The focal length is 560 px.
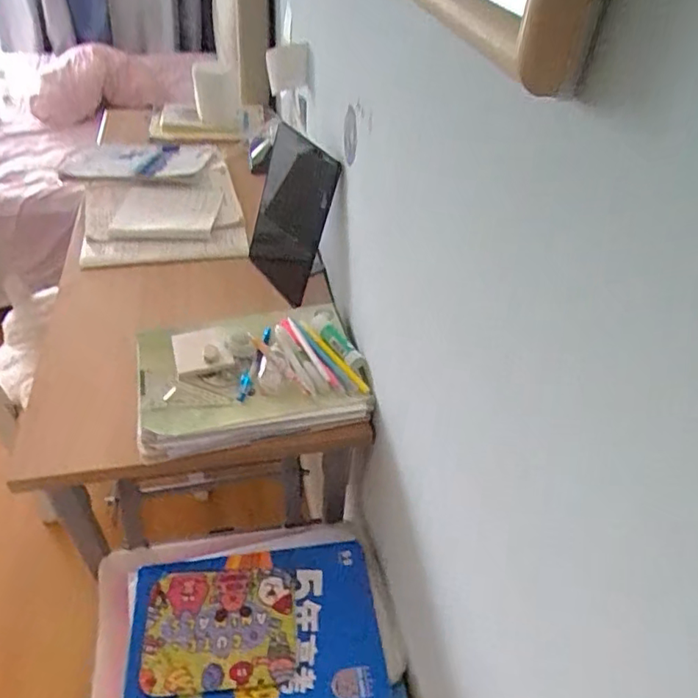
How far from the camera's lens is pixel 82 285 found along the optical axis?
3.116ft

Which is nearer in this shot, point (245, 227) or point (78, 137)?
point (245, 227)

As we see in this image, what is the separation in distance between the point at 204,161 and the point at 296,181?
38.6 cm

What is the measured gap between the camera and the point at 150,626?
2.217 ft

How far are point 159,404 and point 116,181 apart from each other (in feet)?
2.14

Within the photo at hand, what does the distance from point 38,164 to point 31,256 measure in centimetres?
36.8

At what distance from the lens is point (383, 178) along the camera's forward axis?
756 millimetres

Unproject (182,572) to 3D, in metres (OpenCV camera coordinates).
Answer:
(-0.218, 0.294, 0.737)

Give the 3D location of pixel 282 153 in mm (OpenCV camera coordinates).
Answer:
(-111, -327, 937)

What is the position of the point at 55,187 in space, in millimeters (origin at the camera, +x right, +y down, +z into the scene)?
(-808, -444, 1545)

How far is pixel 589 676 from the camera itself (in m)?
0.67

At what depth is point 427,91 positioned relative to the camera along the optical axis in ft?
1.46

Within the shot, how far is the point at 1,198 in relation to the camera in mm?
1606

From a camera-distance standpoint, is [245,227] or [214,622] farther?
[245,227]

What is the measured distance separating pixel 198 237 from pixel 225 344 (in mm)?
340

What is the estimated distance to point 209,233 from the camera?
1.05 meters

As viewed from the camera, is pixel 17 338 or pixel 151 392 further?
pixel 17 338

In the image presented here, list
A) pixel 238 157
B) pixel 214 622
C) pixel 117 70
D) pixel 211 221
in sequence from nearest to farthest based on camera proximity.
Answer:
1. pixel 214 622
2. pixel 211 221
3. pixel 238 157
4. pixel 117 70

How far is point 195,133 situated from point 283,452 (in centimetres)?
94.2

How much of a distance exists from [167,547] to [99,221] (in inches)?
23.29

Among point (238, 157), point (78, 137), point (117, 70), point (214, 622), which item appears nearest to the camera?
point (214, 622)

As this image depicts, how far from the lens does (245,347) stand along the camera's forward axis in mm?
787

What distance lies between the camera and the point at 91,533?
2.667ft
